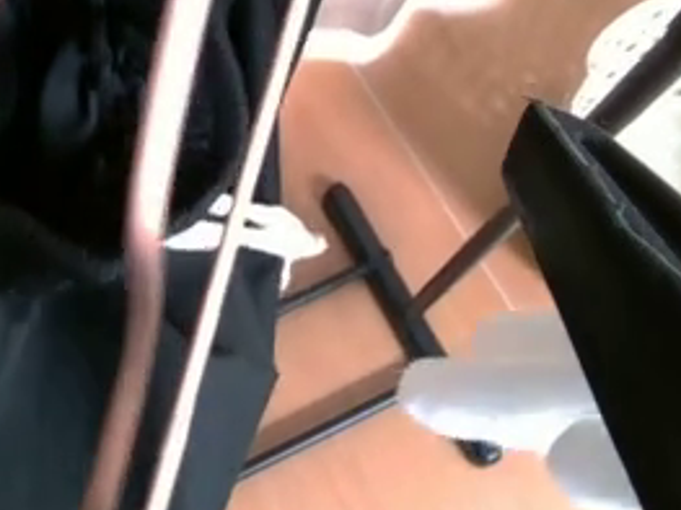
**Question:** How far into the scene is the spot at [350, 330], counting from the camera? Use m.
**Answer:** Looks like 1.21m.

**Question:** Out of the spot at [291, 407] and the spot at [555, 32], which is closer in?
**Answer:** The spot at [291, 407] is nearer.

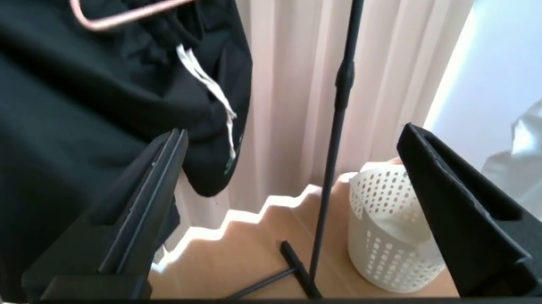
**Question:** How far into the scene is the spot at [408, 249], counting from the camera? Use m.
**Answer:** Looks like 0.87m.

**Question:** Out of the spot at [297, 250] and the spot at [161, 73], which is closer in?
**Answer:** The spot at [161, 73] is nearer.

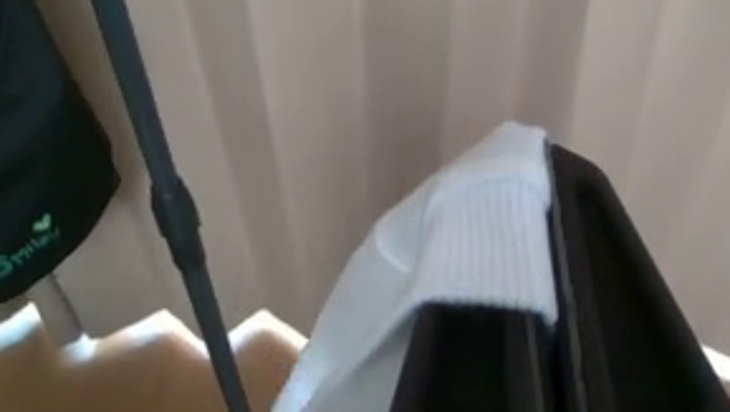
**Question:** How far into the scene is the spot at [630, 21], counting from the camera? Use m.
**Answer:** Looks like 0.96m.

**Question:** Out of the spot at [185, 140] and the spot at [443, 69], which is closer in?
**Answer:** The spot at [443, 69] is nearer.

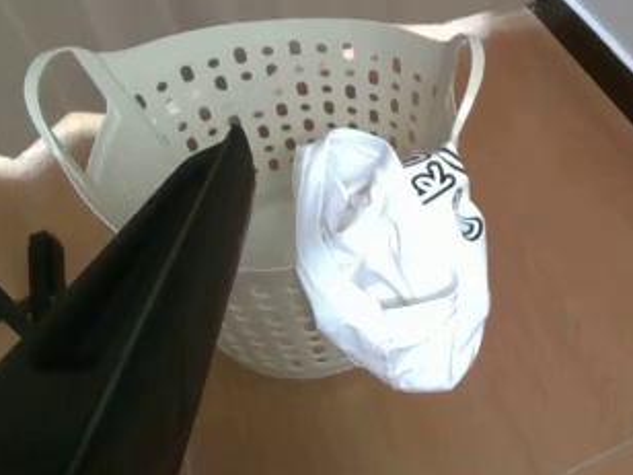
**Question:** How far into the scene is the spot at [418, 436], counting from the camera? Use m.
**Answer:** Looks like 0.82m.

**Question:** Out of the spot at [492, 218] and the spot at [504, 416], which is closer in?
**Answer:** The spot at [504, 416] is nearer.

